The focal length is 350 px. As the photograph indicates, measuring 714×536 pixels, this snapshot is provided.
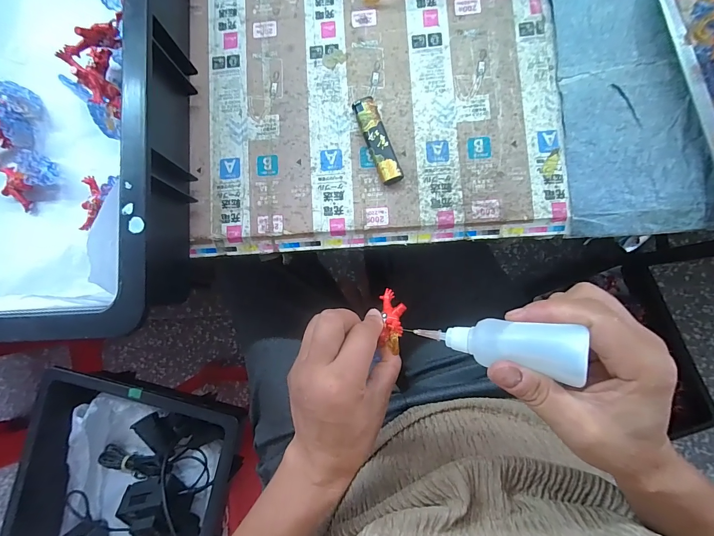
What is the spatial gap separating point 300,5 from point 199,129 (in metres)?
0.154

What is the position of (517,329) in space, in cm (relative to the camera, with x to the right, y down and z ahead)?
(9.3, 3.6, 20.2)

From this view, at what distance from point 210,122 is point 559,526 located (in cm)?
44.7

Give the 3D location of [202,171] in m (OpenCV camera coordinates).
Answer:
(-0.146, -0.091, 0.328)

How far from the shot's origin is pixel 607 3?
0.307 meters

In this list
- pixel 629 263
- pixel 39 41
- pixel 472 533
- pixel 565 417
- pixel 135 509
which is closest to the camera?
pixel 565 417

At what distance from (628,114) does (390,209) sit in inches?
8.58

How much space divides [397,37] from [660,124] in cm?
24.0

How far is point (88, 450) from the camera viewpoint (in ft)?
1.848

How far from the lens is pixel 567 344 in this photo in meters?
0.189

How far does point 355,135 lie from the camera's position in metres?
0.319

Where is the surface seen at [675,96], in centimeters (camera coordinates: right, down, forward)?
(27.0, -14.5, 29.4)

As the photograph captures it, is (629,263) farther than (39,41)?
Yes

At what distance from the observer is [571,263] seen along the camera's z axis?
917 millimetres

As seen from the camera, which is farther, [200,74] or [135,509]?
[135,509]

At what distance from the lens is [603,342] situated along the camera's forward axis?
0.188 m

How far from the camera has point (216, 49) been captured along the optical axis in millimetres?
337

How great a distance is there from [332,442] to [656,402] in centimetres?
19.2

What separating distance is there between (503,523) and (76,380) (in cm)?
58.6

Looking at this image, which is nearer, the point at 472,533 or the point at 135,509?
the point at 472,533

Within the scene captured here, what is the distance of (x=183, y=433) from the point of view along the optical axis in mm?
518

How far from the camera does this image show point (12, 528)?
513 millimetres

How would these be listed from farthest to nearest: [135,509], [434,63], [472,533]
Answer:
[135,509]
[434,63]
[472,533]
